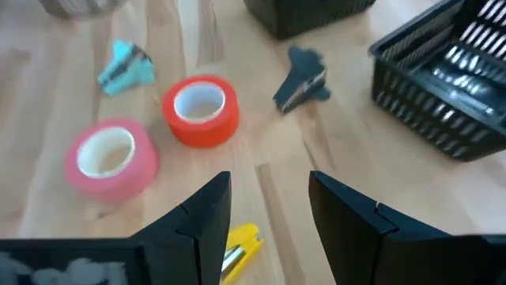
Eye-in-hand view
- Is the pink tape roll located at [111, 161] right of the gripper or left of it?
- Left.
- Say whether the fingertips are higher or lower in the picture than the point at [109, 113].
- Lower.
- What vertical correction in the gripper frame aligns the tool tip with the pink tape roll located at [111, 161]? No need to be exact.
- 3 cm down.
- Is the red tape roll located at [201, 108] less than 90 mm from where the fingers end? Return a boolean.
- False
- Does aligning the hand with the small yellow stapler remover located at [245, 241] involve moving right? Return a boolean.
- False
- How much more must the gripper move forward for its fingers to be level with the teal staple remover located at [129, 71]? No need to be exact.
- About 16 cm.
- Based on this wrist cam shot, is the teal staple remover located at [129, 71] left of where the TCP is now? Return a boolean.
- True
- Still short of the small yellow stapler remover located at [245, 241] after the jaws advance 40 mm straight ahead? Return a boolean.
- False
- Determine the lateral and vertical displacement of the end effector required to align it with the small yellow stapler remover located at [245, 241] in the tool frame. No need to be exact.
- 1 cm to the left, 6 cm down.
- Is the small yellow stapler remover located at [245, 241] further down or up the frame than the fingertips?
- Down.
